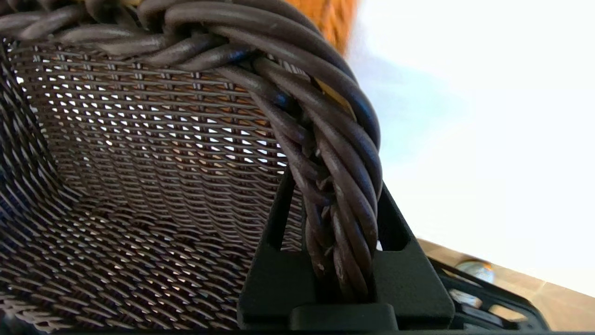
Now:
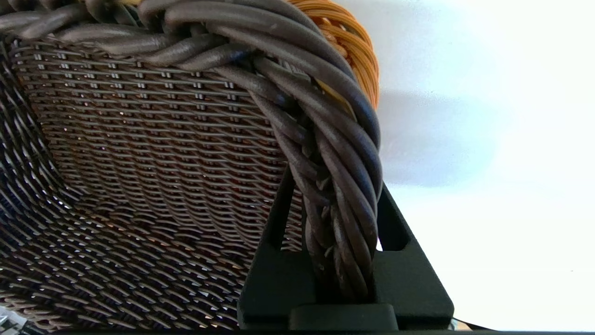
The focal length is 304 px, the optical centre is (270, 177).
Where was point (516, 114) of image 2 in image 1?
[463, 58]
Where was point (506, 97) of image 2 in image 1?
[456, 40]
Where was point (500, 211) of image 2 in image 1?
[445, 164]
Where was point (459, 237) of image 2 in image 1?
[406, 188]
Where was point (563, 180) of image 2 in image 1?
[498, 135]
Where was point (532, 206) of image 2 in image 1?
[473, 161]
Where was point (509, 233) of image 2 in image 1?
[451, 189]
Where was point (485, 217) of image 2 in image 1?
[432, 168]
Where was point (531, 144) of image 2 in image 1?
[474, 92]
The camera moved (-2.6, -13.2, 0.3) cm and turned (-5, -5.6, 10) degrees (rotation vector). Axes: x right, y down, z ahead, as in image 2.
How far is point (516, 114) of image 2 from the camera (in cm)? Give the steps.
Match in image 1: (463, 58)
Lens distortion: too large to triangulate
Depth by eye ≈ 27.7 cm
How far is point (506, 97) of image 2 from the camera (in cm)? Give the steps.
Match in image 1: (456, 40)
Lens distortion: too large to triangulate
Depth by eye ≈ 27.0 cm
